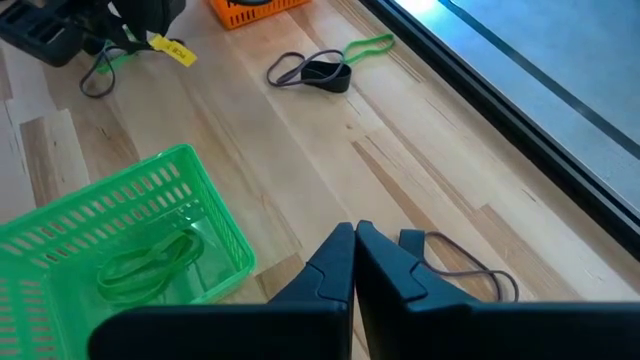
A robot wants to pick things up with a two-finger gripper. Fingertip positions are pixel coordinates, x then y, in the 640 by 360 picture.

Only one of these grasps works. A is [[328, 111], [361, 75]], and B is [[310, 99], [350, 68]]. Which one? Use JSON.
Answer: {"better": "B", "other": "slips"}

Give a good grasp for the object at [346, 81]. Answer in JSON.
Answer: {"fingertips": [[289, 78], [360, 80]]}

